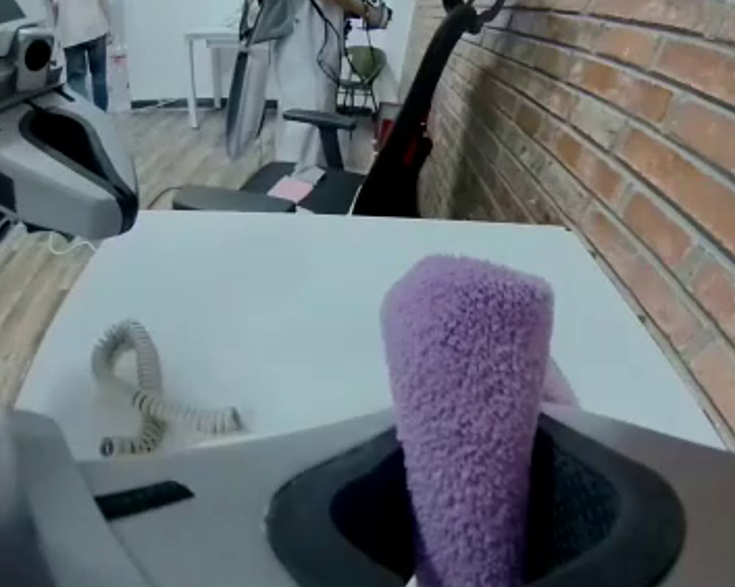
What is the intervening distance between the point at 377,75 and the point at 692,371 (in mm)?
2961

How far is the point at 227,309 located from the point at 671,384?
1.398ft

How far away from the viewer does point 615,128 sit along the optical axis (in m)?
0.278

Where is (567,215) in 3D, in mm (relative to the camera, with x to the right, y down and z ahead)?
(297, -116, 399)

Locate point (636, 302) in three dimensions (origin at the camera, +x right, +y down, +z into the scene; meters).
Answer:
(0.306, 0.022, 0.279)

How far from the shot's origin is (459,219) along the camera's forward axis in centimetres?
90.4

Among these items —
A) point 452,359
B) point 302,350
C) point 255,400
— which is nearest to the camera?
point 452,359

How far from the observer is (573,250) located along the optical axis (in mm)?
358

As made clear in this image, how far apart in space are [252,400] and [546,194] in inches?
19.58

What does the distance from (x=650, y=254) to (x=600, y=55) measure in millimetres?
304

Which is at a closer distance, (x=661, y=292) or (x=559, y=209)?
(x=661, y=292)

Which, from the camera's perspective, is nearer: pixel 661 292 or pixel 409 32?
pixel 661 292

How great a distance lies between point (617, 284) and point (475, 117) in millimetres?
658

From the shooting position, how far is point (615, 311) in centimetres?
28.4

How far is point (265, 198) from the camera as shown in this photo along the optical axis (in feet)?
2.017

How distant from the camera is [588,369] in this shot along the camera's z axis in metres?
0.241

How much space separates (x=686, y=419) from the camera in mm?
189

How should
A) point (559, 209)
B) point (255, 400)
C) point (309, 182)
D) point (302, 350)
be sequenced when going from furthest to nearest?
point (309, 182) → point (559, 209) → point (302, 350) → point (255, 400)

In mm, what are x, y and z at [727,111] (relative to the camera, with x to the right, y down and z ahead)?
(313, -162, 128)

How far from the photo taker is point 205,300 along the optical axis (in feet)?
0.955

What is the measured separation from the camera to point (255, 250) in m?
0.336

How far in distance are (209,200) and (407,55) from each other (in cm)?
230.1
